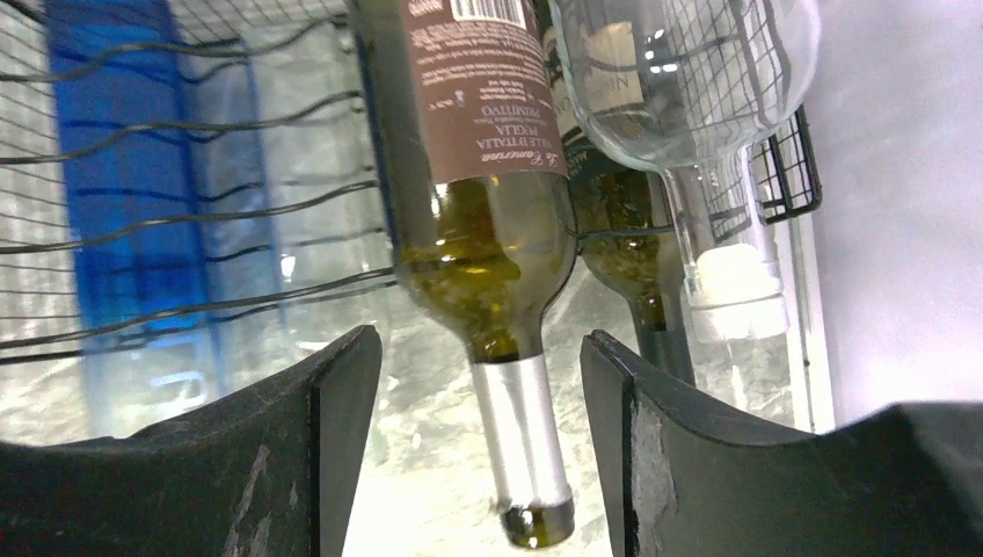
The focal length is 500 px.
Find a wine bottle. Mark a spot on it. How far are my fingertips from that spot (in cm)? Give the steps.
Where the fingertips would meet: at (481, 339), depth ≈ 14.9 cm
Wine bottle: at (468, 150), depth ≈ 16.5 cm
Ahead = object depth - fingertip depth = 16.5 - 14.9 = 1.6 cm
Right of the fingertips ≈ -0.5 cm
Down from the fingertips ≈ -6.0 cm
Distance = sqrt(ahead^2 + right^2 + down^2) = sqrt(1.6^2 + (-0.5)^2 + (-6.0)^2) = 6.2 cm
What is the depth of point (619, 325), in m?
0.34
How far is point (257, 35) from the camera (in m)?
0.34
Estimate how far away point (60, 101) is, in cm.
25.5
